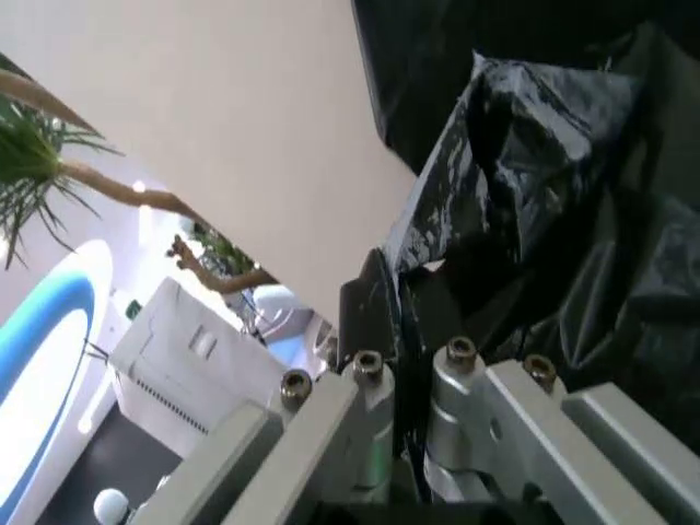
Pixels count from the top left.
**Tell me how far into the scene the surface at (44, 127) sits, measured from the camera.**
106.6 cm

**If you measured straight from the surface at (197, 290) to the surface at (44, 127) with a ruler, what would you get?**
58.2 cm

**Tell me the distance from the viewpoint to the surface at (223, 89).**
52.4 cm

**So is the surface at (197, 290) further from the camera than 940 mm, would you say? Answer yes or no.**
Yes

